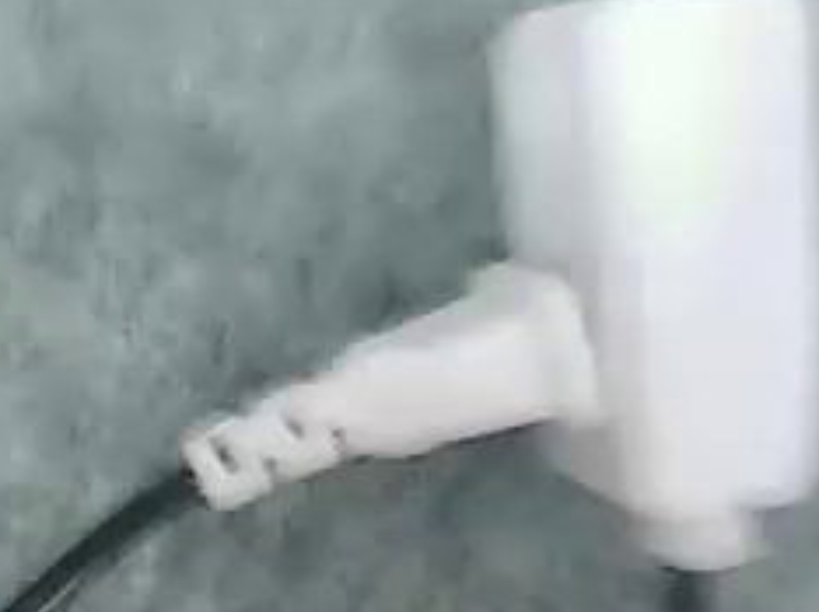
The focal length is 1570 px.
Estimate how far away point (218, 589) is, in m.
0.17
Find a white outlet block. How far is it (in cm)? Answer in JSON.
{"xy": [687, 232], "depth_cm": 14.3}
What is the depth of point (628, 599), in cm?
18.1
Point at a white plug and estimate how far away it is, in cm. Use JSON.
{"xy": [407, 393], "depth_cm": 14.7}
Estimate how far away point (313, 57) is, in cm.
15.5
